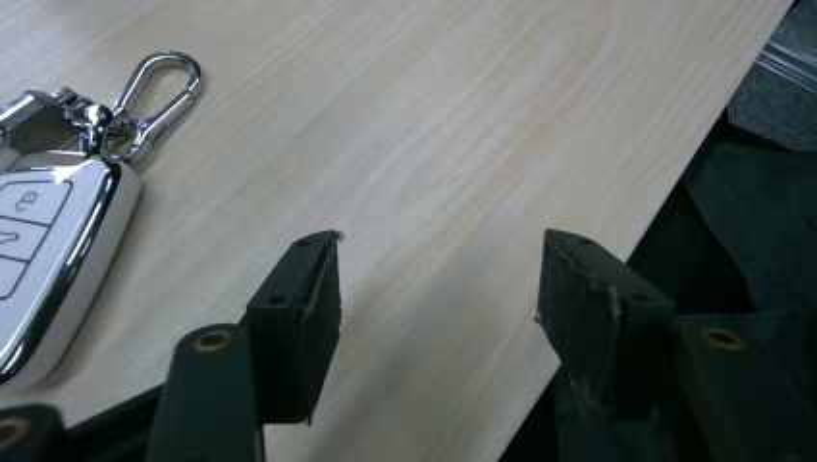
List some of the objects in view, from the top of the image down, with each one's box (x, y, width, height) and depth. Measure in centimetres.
silver carabiner keychain: [0, 52, 202, 337], 11.5 cm
dark green fabric: [682, 141, 135, 171], 24.7 cm
white car key fob: [0, 154, 141, 235], 11.3 cm

